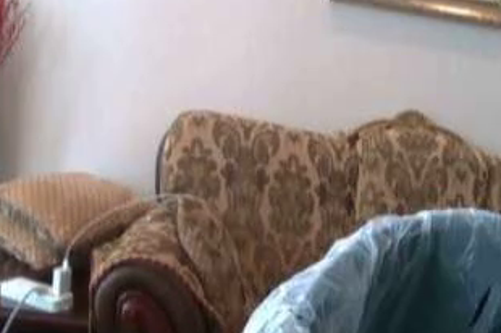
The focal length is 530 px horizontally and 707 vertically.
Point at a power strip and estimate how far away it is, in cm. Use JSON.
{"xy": [42, 299], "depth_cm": 151.1}
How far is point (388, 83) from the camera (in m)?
2.33
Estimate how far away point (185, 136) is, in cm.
200.8
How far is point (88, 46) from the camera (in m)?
2.22
